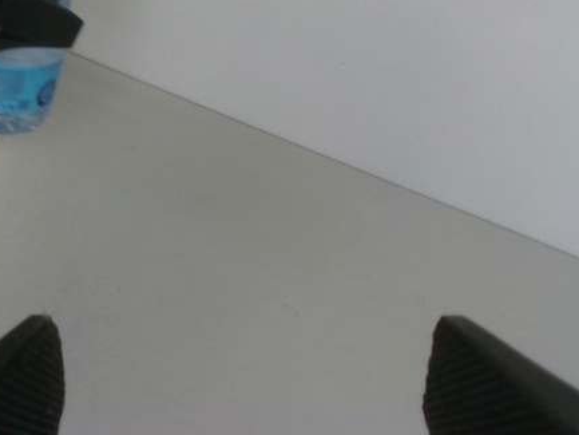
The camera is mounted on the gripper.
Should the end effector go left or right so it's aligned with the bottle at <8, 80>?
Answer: Left
